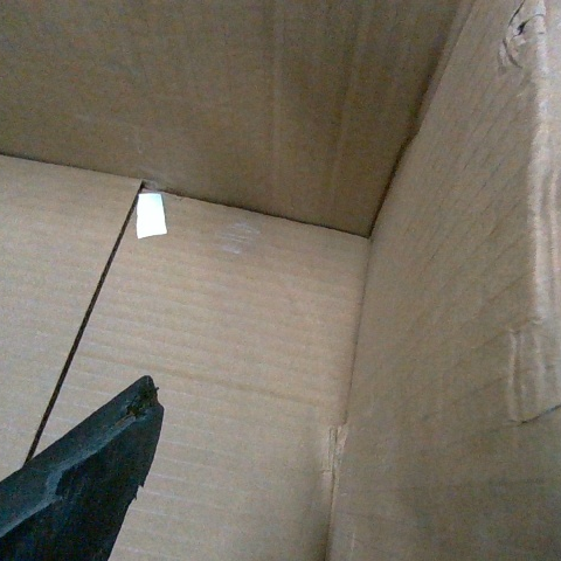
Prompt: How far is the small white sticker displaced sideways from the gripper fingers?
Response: left: 0.108 metres

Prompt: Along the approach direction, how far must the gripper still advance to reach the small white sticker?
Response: 0.191 metres

